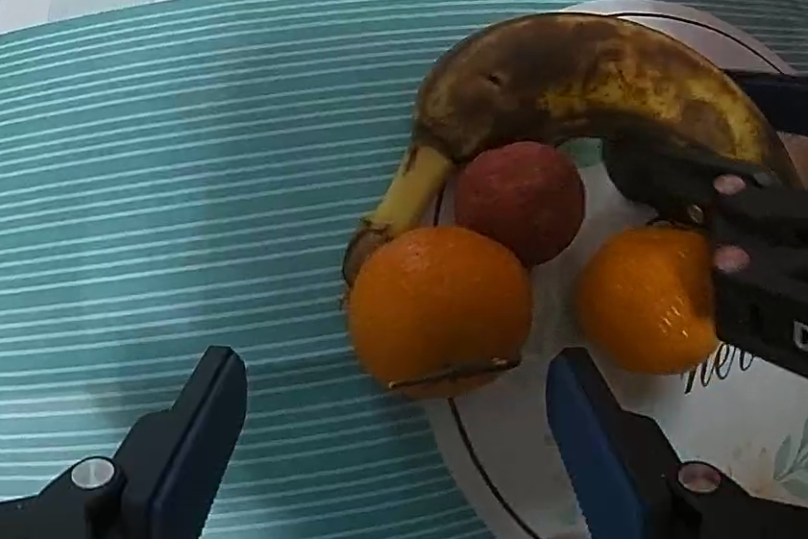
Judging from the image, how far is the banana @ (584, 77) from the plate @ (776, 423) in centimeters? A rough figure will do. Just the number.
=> 13
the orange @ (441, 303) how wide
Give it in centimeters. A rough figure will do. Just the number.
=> 4
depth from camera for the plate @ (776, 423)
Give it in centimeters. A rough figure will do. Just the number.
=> 15
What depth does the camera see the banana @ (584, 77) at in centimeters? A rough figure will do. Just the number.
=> 15
